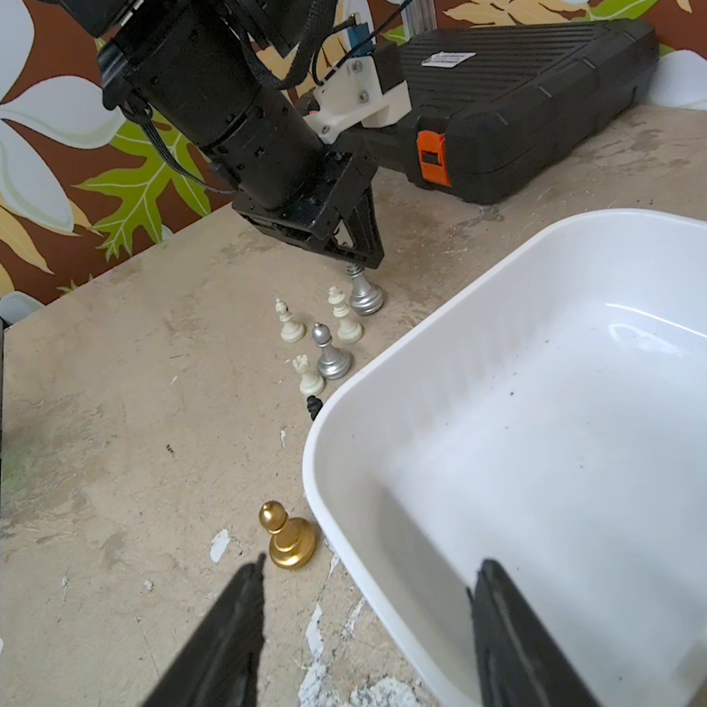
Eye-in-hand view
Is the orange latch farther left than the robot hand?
no
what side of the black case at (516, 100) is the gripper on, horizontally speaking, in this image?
left
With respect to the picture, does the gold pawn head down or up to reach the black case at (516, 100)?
up
